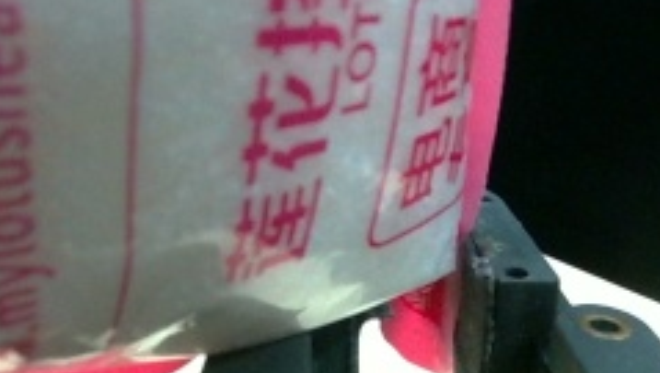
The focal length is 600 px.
depth of point [296, 355] (cm) ... 6.8
point [332, 250] distance from lens (cm) ... 6.8
point [266, 294] depth from viewpoint (cm) ... 6.6
spatial distance point [294, 274] to point [296, 355] (cm) ... 0.9
point [294, 274] depth (from camera) (cm) ... 6.7
distance between point [332, 250] and point [537, 357] (cm) ... 3.1
point [537, 363] camera range (cm) ... 7.5
